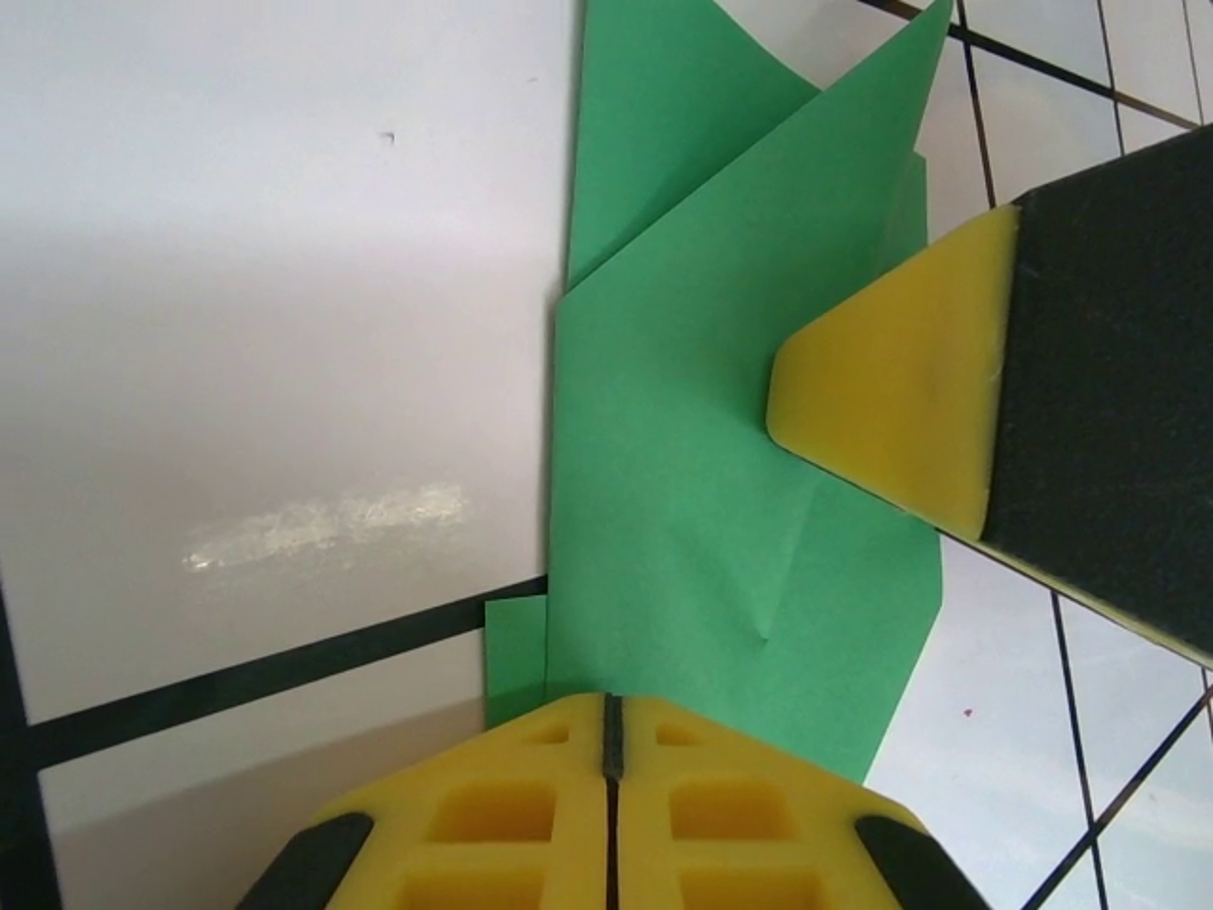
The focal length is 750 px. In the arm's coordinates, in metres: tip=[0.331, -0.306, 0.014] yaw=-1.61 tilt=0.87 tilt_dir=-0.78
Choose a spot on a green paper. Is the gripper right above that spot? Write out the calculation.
Green paper: pixel (516, 624)
Where the gripper would land: (587, 725)
Error right in the picture ≈ -0.011 m
Error up in the picture ≈ 0.014 m
Picture right, in the arm's axes = (cos(yaw), sin(yaw)) = (cos(-1.61), sin(-1.61)) = (-0.039, -0.999)
Picture up, in the arm's axes = (-sin(yaw), cos(yaw)) = (0.999, -0.039)
Move = error right × picture right + error up × picture up = -0.011 × (-0.039, -0.999) + 0.014 × (0.999, -0.039) = (0.014, 0.010) m
Target = tip + move = (0.331, -0.306) + (0.014, 0.010) = (0.345, -0.296) m
Length of the move = √(0.014² + 0.010²) = 0.017 m
Lined up (within 0.02 m)? 0.017 < 0.02, so yes
